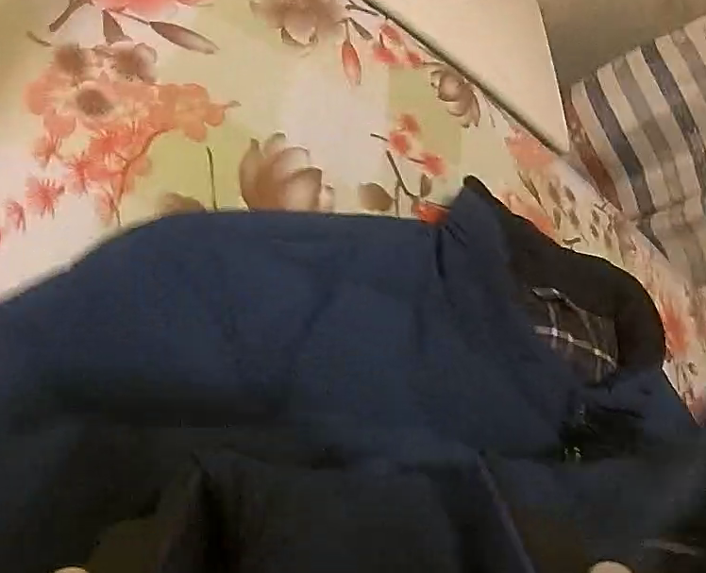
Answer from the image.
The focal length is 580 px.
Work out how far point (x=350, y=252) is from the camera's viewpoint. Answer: 8.7in
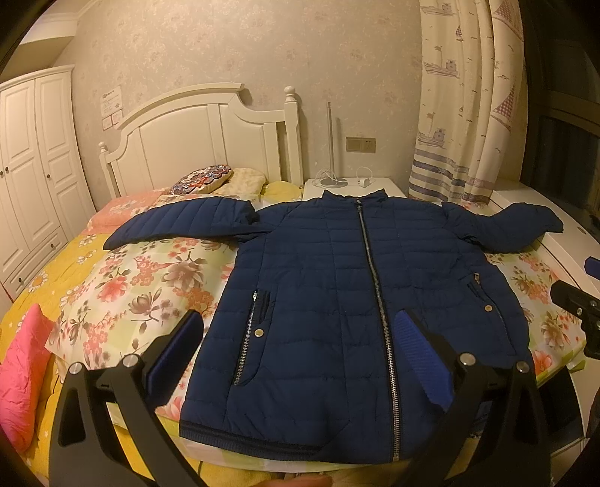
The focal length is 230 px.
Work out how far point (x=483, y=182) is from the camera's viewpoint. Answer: 22.6in
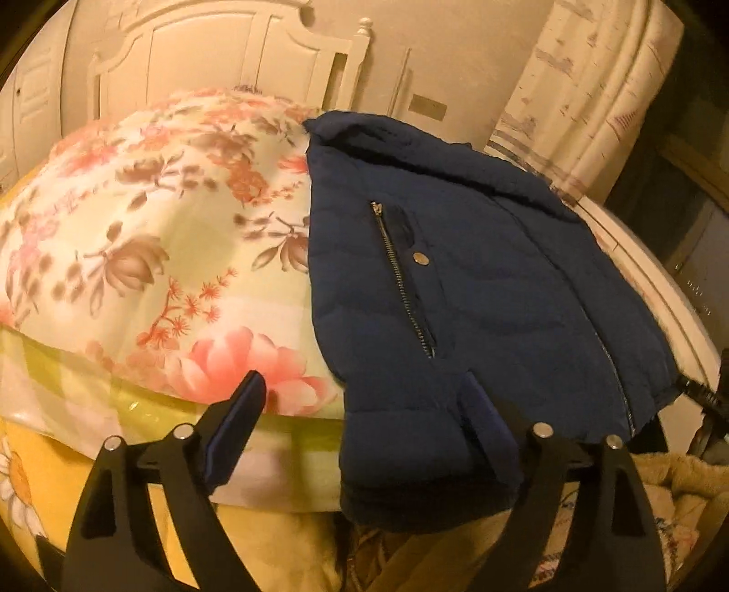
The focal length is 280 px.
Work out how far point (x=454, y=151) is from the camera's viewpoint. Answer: 14.7in
